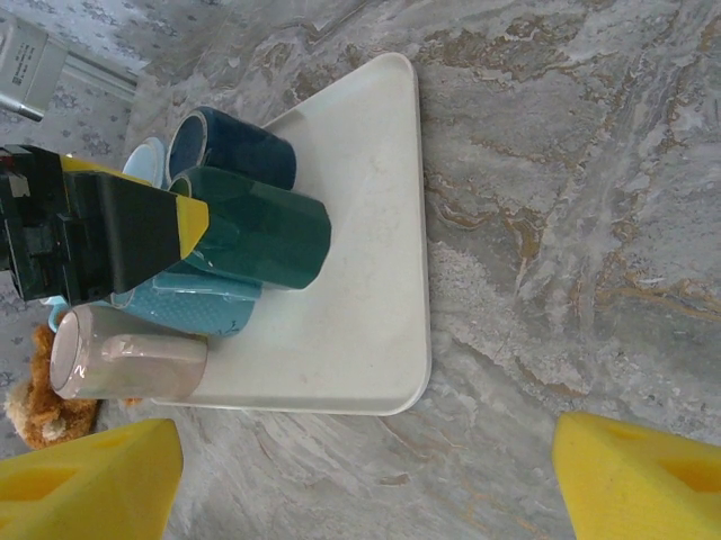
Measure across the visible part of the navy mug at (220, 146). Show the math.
Real size ≈ 10.7 cm
Edges: (171, 143), (293, 151)
Size in the image = √((293 - 171)² + (151 - 143)²) = 122 px
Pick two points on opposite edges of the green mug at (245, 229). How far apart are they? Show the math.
Real size ≈ 7.4 cm
Edges: (232, 278), (259, 183)
Size in the image = √((259 - 232)² + (278 - 183)²) = 99 px
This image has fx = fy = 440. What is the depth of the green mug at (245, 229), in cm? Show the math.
Distance from the camera = focal length × real size / size in the image = 440 × 7.4 / 99 = 32.9 cm
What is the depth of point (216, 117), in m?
0.363
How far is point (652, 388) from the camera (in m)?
0.199
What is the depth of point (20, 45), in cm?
20.5
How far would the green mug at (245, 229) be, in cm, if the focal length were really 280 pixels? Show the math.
Distance from the camera = focal length × real size / size in the image = 280 × 7.4 / 99 = 20.9 cm
